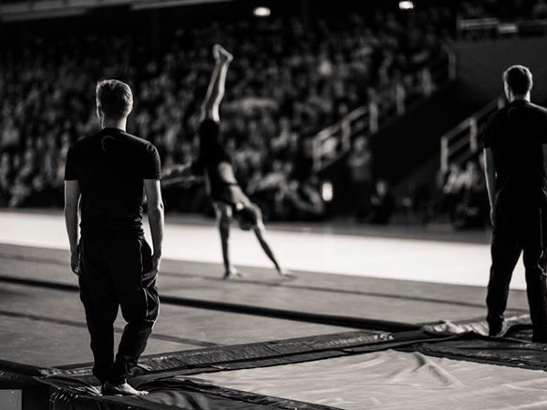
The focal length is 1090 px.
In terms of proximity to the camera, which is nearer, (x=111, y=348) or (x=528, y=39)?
(x=111, y=348)

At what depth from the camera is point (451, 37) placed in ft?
74.8

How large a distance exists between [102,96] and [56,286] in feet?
15.9

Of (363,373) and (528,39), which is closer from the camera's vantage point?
(363,373)

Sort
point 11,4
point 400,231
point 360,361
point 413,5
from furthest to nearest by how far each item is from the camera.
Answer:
point 11,4, point 413,5, point 400,231, point 360,361

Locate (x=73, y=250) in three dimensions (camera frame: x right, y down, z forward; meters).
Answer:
(-0.95, 0.21, 5.16)

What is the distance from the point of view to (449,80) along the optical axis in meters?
21.8

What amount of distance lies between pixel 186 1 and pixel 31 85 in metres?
7.32

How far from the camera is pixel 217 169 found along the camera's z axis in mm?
9919

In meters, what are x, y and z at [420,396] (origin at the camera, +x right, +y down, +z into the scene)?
(0.72, 0.94, 5.31)

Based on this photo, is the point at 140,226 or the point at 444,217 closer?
the point at 140,226

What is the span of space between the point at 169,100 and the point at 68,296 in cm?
1575

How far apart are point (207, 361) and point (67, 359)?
773mm

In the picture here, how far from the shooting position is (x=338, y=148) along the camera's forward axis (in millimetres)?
21591

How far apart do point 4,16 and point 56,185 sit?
7.02 metres

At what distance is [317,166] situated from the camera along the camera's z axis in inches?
810

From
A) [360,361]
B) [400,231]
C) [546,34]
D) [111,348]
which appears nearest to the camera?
[111,348]

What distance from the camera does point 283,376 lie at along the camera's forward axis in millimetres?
5814

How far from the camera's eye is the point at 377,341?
22.2 ft

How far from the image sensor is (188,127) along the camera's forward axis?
23.2 metres

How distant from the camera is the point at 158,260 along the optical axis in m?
5.17

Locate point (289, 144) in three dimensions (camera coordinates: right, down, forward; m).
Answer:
(0.29, -1.11, 19.95)

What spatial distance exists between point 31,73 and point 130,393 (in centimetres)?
2603
